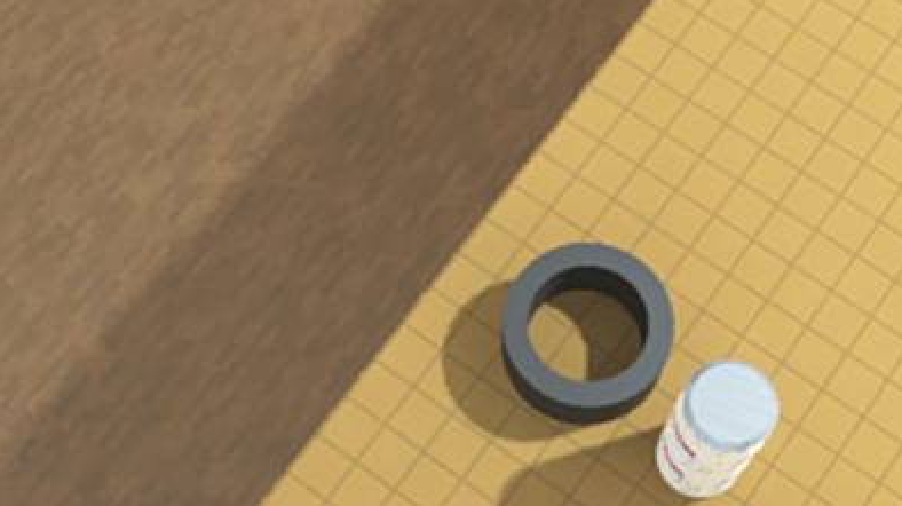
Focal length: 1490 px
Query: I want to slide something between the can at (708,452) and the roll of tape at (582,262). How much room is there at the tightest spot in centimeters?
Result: about 2.3 centimetres
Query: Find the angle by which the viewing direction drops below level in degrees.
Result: about 69°
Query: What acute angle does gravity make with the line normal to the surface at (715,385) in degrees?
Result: about 0°
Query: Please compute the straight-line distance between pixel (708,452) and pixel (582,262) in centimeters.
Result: about 16.7 centimetres
